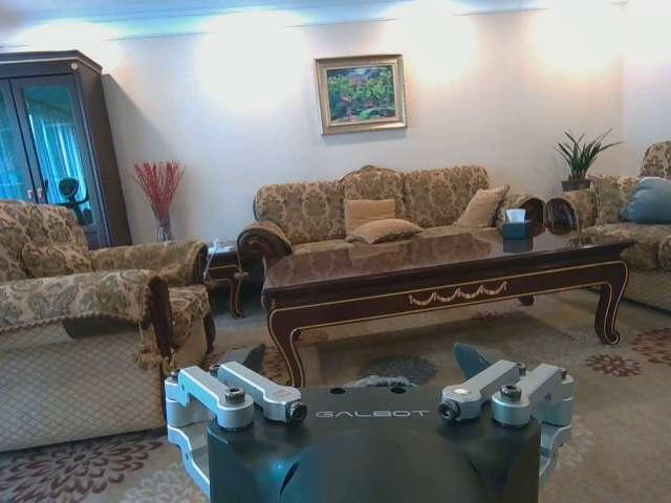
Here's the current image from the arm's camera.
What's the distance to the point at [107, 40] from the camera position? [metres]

It's 3.422 m away.

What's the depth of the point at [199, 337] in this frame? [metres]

Close to 2.206 m.

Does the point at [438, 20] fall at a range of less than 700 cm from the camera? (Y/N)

Y

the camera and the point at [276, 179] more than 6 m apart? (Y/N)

N

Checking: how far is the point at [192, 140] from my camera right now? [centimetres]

The point at [192, 140] sits about 361.4 cm away.

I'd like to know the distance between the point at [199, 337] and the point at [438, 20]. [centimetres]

About 342.3 cm.

